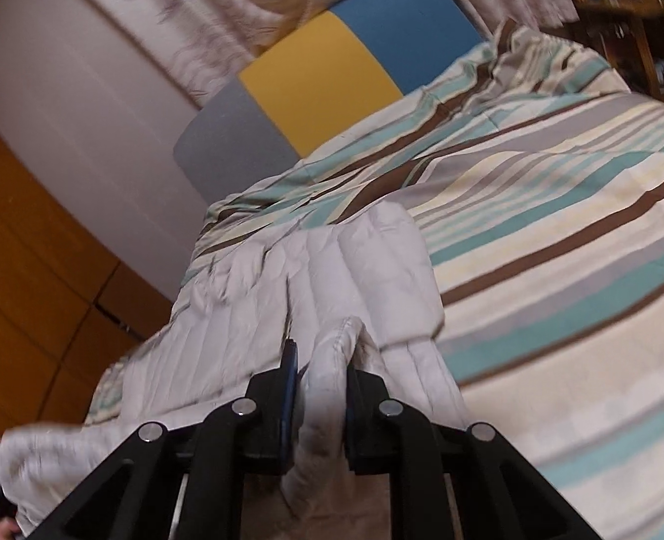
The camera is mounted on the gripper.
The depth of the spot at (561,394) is 15.1 cm.
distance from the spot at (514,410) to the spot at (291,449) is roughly 17.6 cm
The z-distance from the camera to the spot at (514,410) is 16.9 cm.
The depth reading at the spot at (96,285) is 134.2 cm.
